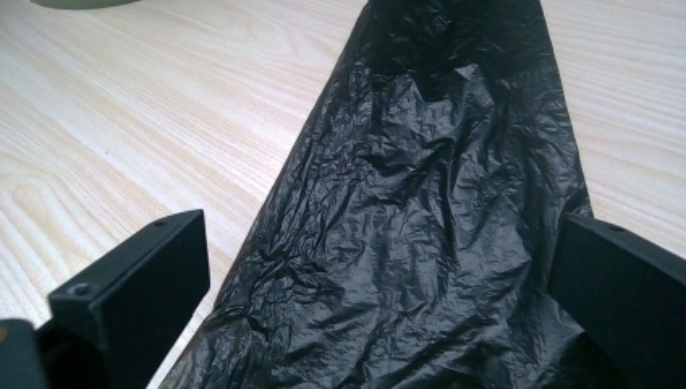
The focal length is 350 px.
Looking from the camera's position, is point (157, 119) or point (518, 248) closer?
point (518, 248)

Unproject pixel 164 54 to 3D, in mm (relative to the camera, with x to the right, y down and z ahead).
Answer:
(-121, -96, 237)

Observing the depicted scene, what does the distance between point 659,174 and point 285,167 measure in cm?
17.1

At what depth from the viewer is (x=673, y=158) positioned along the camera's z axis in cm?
16.3

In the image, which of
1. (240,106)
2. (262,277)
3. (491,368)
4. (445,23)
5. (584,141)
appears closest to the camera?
(491,368)

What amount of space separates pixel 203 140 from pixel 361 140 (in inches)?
3.25

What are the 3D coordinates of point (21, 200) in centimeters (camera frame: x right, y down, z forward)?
(-14.9, 0.2, 16.3)

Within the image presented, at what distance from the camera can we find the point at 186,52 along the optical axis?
237 mm

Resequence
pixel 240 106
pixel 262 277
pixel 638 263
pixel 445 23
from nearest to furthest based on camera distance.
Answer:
pixel 638 263
pixel 262 277
pixel 240 106
pixel 445 23

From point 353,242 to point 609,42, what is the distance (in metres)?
0.221

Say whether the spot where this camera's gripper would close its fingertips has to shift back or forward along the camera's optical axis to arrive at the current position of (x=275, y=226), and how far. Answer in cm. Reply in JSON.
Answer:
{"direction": "forward", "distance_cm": 3.4}

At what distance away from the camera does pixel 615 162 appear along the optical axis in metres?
0.163

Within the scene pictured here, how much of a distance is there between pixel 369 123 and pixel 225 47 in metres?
0.128

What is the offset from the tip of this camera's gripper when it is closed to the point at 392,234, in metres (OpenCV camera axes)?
(0.011, 0.007, 0.029)

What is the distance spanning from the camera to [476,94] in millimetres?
190

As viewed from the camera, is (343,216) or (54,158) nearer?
(343,216)

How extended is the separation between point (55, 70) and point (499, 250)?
286 mm

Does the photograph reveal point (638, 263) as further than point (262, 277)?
No

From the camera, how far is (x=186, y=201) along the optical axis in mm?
158

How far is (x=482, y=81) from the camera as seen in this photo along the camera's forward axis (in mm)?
196

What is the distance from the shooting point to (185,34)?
25.2cm

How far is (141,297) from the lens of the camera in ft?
0.208

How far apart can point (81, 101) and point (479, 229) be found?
232 millimetres

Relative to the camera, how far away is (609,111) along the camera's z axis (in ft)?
0.606

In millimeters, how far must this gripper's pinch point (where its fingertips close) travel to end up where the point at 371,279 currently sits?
29

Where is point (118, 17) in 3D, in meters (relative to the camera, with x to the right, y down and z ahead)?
(-0.175, -0.140, 0.273)

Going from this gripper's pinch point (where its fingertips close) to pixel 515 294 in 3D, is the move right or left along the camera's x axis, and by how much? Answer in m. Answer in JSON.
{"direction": "right", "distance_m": 0.053}
